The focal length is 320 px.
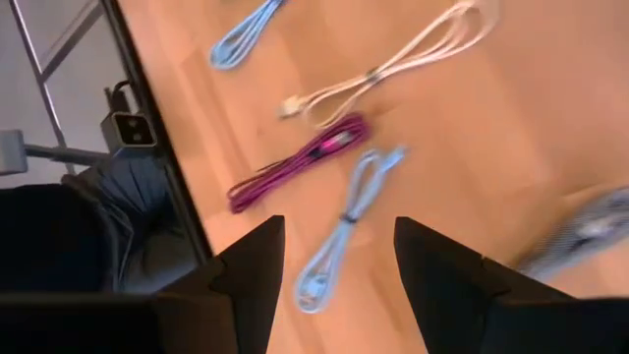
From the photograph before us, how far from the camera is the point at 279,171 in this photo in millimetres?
303

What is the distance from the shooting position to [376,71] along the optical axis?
26.8 centimetres

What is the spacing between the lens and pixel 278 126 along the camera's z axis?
315mm

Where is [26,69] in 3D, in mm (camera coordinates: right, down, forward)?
(-1842, -685, 2039)

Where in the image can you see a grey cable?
(585, 231)

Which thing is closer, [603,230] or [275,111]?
[603,230]

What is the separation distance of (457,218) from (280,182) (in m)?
0.158

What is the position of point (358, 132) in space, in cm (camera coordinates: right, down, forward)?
(3.9, -3.7, 27.3)

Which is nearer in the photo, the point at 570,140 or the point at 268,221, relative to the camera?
the point at 268,221

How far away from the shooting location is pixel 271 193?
0.323 meters

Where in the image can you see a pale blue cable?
(343, 231)

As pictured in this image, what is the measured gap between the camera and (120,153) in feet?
1.129

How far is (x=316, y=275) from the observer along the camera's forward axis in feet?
1.004

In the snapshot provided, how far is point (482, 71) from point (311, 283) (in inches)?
9.23

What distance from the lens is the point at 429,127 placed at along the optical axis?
25.4 cm

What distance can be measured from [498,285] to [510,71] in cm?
22.0

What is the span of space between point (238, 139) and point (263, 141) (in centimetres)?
3.3

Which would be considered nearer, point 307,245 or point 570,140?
point 570,140

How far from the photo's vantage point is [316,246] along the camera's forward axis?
12.01 inches
